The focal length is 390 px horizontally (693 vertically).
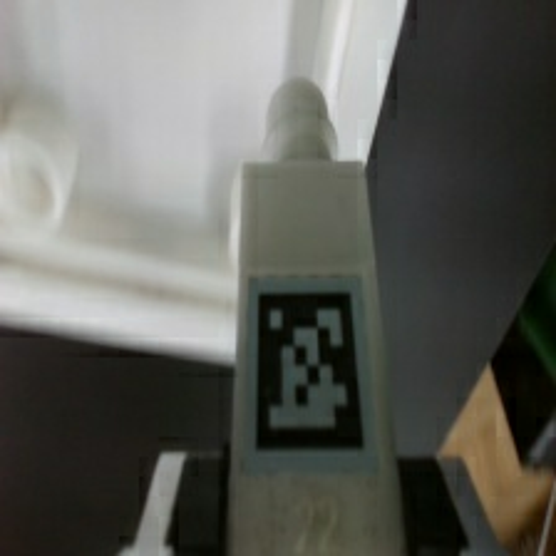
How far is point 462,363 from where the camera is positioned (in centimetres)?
29.2

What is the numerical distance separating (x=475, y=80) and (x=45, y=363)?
0.280 metres

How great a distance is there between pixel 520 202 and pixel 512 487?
5.681 feet

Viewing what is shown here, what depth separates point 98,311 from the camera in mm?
228

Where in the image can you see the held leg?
[304,274]

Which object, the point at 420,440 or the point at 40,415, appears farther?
the point at 420,440

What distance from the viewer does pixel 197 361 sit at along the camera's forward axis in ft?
0.890

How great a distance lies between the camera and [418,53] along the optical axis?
20.2 cm

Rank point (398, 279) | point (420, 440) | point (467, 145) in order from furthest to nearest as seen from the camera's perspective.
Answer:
point (420, 440)
point (398, 279)
point (467, 145)

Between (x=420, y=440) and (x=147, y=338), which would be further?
(x=420, y=440)

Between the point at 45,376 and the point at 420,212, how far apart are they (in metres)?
0.252

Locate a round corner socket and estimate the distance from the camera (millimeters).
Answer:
(31, 179), 200 millimeters

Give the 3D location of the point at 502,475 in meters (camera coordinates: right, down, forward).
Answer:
(0.911, 0.469, 1.626)

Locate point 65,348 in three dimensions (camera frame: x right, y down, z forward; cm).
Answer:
(-14.2, 2.8, 25.8)

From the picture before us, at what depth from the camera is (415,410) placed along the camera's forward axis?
0.308m

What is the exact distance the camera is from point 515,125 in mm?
221

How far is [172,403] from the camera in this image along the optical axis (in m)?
0.285

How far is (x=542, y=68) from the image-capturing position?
20.9 cm
